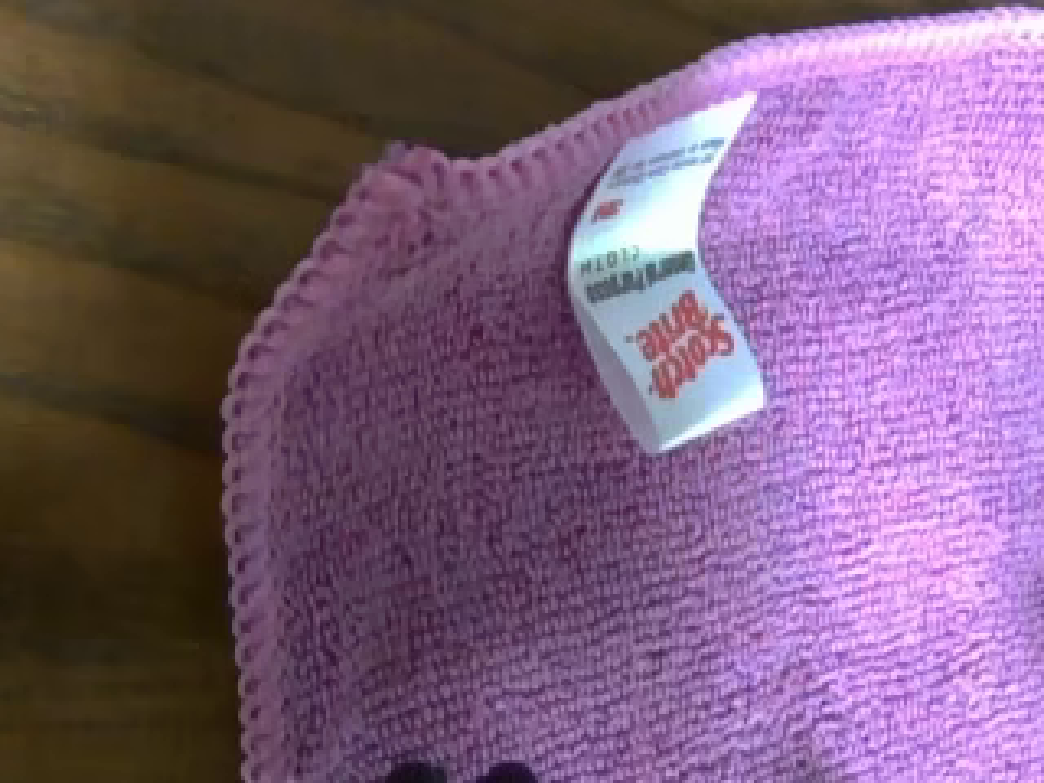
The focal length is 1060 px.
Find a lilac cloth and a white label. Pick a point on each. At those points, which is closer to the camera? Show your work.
Lilac cloth: pixel (970, 667), depth ≈ 13.7 cm
White label: pixel (673, 353), depth ≈ 11.4 cm
Depths: 11.4 < 13.7
Answer: white label
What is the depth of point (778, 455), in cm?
12.4
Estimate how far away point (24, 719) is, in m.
0.10
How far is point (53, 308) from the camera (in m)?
0.10
